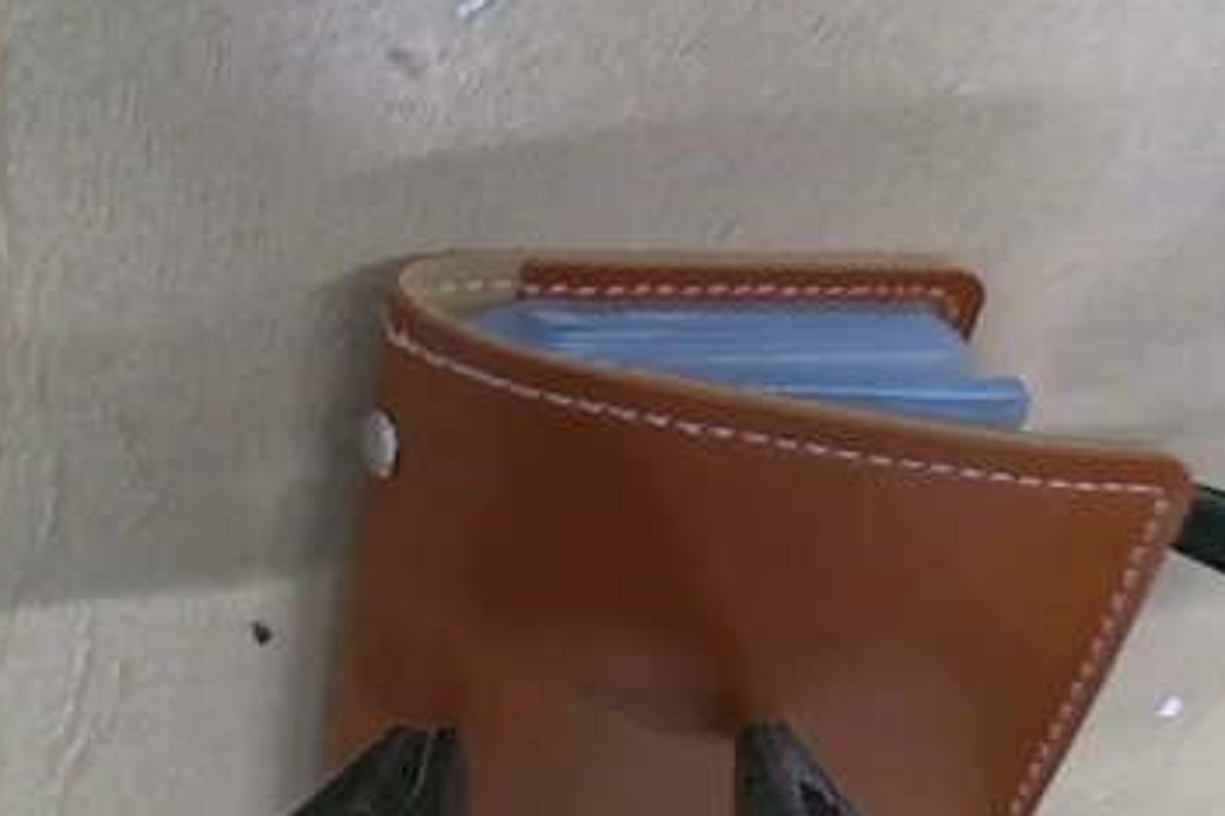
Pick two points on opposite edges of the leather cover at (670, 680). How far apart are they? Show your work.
True size ≈ 7.7 cm
Endpoints: (341, 649), (1080, 720)
Apparent size = √((1080 - 341)² + (720 - 649)²) = 742 px
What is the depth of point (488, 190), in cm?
14.4
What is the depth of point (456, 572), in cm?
14.5
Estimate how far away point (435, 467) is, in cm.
14.0
